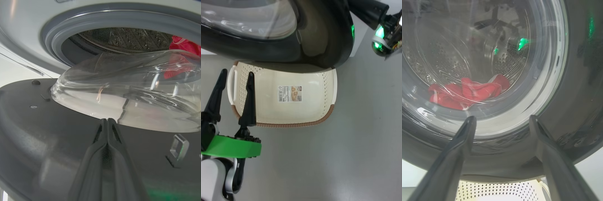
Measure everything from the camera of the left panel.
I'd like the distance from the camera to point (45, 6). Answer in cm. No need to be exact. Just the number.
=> 13
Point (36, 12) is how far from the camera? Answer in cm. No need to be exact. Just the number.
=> 14
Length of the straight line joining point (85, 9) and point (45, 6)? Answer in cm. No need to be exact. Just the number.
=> 4
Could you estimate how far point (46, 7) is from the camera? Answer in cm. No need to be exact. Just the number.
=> 13
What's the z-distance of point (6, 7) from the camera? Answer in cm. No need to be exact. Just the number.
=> 13
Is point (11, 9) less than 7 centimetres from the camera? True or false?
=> False.
